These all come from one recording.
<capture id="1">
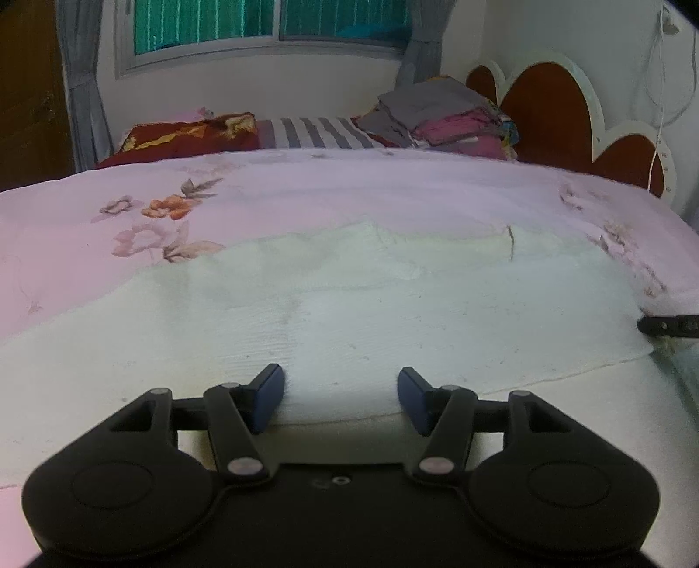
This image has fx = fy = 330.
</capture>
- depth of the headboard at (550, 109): 0.99 m
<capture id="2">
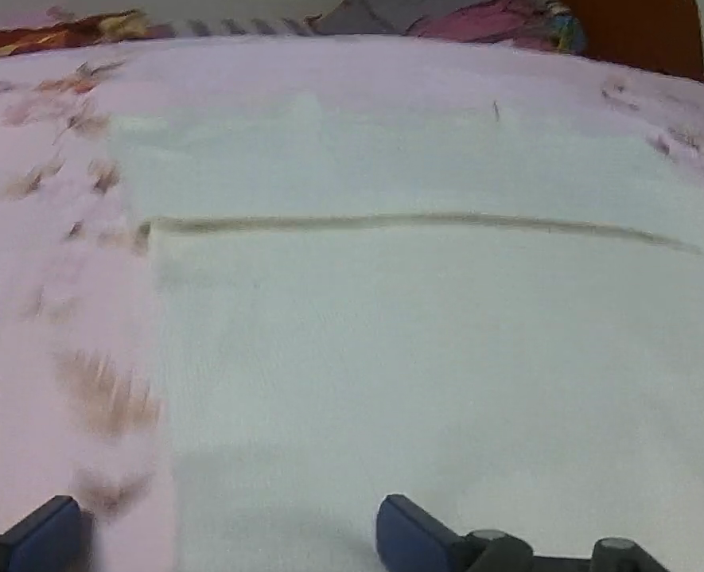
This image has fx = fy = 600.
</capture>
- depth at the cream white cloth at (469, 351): 0.19 m
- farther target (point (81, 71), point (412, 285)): point (81, 71)
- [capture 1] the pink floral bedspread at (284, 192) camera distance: 0.29 m
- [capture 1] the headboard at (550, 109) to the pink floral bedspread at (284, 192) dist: 1.35 m
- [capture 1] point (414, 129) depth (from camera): 1.17 m
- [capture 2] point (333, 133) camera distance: 0.33 m
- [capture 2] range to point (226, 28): 1.59 m
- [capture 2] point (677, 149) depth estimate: 0.49 m
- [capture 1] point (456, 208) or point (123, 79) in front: point (456, 208)
